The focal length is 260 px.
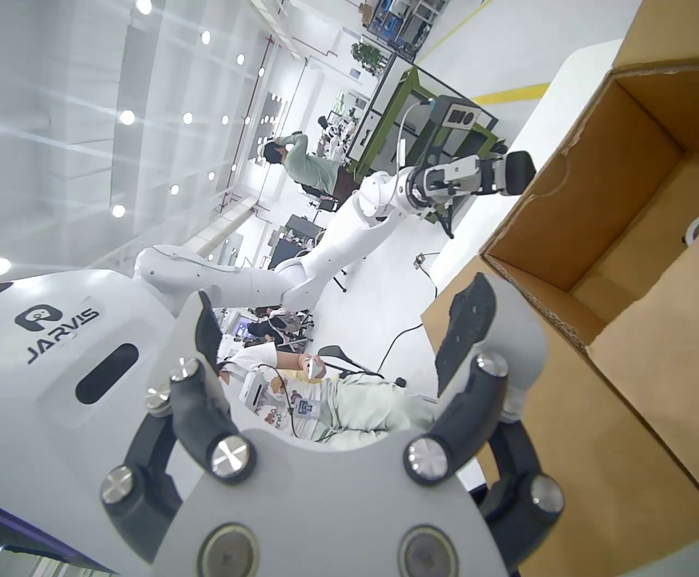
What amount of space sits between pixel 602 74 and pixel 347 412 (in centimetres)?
113.2

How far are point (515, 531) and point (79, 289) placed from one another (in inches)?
15.26

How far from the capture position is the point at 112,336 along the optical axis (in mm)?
258

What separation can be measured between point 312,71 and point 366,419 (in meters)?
6.366

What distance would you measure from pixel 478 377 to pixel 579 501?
0.176m

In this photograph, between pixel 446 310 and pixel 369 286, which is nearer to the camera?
pixel 446 310

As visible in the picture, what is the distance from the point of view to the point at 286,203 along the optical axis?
5.033 m

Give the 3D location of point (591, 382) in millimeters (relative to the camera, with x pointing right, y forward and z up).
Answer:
(177, 167, -71)

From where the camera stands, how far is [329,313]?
380.0cm

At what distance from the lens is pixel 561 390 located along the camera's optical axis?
182 millimetres

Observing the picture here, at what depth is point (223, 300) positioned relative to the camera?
519mm

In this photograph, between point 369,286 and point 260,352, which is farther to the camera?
point 369,286

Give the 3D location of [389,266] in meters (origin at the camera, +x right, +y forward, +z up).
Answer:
(0.509, 2.662, 0.138)

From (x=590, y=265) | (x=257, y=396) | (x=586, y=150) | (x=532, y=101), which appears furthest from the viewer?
(x=532, y=101)

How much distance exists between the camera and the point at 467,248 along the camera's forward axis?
0.618 meters

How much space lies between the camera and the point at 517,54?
1.850m

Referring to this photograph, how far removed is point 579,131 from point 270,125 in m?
6.351

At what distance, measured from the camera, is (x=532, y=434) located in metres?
0.187

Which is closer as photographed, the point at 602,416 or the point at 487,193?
the point at 602,416

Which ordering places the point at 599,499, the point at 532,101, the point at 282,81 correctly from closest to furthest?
the point at 599,499, the point at 532,101, the point at 282,81

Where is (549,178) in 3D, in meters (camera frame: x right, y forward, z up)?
(0.231, 0.269, 0.111)

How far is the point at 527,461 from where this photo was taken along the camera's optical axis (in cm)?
6.6

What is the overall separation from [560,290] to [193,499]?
438 mm
